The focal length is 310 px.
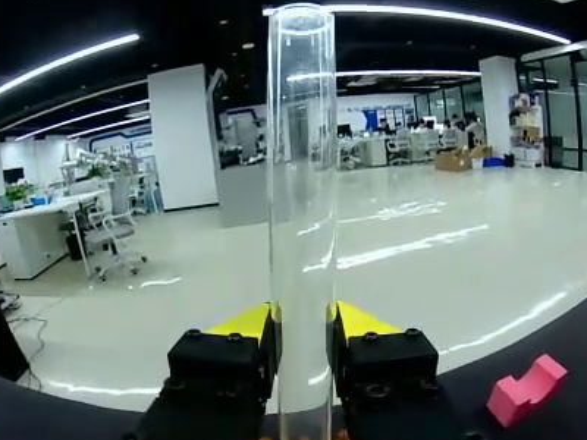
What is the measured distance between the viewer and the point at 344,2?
10.488 ft

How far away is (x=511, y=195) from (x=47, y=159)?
8.28m

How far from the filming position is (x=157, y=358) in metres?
1.51

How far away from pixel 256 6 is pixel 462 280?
3.80 metres

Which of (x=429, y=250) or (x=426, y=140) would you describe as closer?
(x=429, y=250)

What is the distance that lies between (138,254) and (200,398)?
3.45 metres

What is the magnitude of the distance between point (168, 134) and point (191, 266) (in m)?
2.85

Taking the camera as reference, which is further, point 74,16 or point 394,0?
point 394,0

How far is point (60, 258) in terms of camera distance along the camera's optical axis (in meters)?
3.03

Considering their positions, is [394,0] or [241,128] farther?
[241,128]

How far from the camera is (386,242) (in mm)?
2800

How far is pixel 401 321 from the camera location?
66.76 inches

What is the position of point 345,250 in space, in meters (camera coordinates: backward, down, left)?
(-2.777, 0.275, -0.467)

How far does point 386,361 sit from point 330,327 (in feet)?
0.10

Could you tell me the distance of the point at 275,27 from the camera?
8.5 cm

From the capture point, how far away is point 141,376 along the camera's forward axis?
1.36 m

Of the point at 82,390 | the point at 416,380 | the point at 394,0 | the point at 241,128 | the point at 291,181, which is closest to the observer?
the point at 416,380

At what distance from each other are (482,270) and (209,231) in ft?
10.12

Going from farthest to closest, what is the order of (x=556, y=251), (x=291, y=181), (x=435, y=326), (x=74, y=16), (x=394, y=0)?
(x=394, y=0) > (x=74, y=16) > (x=556, y=251) > (x=435, y=326) > (x=291, y=181)

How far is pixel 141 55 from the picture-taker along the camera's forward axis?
3.82 meters

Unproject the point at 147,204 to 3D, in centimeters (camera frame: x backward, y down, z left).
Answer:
(-487.0, -22.1, 248.5)

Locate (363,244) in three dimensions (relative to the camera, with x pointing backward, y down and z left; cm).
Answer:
(-283.6, 23.0, -64.4)

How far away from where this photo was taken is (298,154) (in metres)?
0.09
